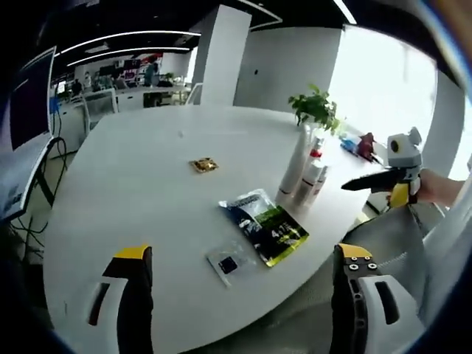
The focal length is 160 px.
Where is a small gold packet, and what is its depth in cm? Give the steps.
Location: (203, 164)
Opposite edges: (194, 168), (215, 162)
Size in pixels = sqrt((215 - 194)**2 + (168 - 162)**2) = 22 px
Real size ~ 6.1 cm
Depth = focal length * real size / size in pixels = 160 * 6.1 / 22 = 44.4 cm
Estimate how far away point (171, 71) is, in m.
4.094
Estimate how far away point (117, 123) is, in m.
0.600
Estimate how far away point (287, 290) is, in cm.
18.2
